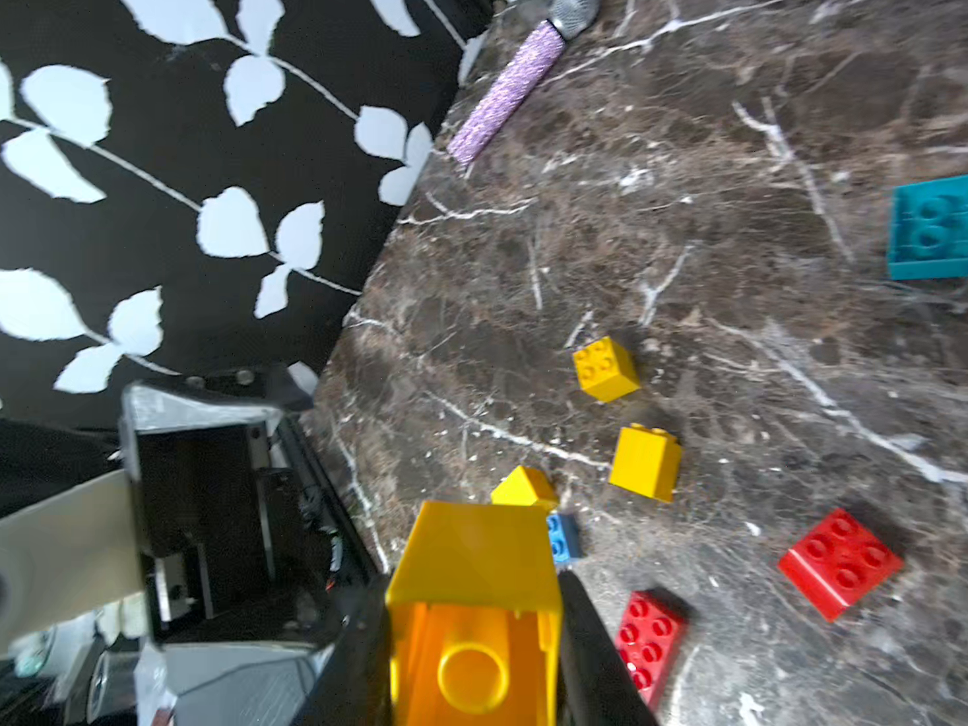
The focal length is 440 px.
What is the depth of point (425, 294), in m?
0.601
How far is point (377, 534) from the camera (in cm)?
51.6
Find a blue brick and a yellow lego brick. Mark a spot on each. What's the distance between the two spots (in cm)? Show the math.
Blue brick: at (936, 207), depth: about 24.6 cm
Yellow lego brick: at (646, 460), depth: about 30.2 cm
Offset across the image: about 20.0 cm
Depth offset = 30.2 - 24.6 = 5.6 cm
Total distance = sqrt(offset across the image^2 + depth offset^2) = sqrt(20.0^2 + 5.6^2) = 20.8 cm
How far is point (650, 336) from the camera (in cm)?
36.1
